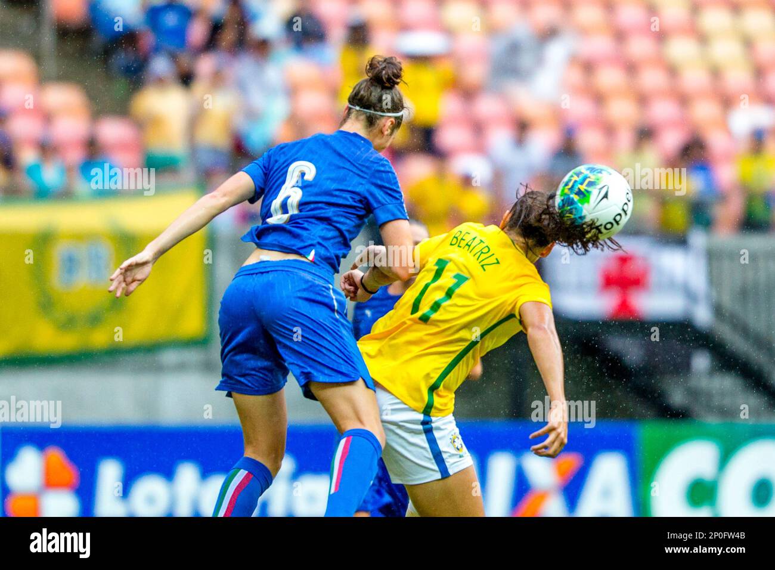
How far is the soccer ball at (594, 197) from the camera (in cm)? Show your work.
Edges: (564, 177), (629, 218)
Real span ≈ 27.1 cm
Apparent span = √((629 - 564)² + (218 - 177)²) = 77 px
Focal length ≈ 2030 px
Depth = focal length × real span / apparent span = 2030 × 27.1 / 77 = 714.5 cm
